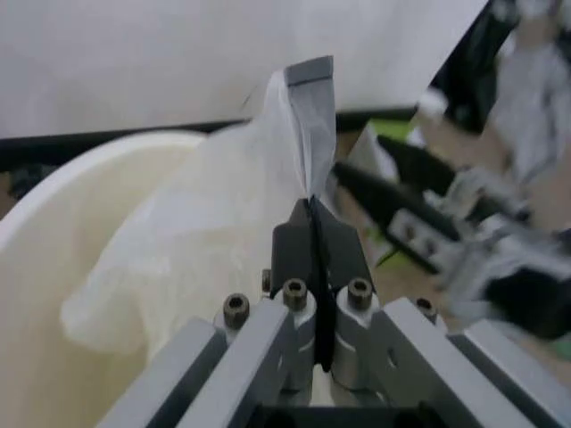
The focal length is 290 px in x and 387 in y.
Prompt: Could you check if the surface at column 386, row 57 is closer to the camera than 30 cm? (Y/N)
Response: N.

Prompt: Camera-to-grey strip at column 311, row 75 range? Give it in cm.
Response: 16.8

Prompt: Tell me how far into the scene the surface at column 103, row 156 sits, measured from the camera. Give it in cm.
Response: 22.6

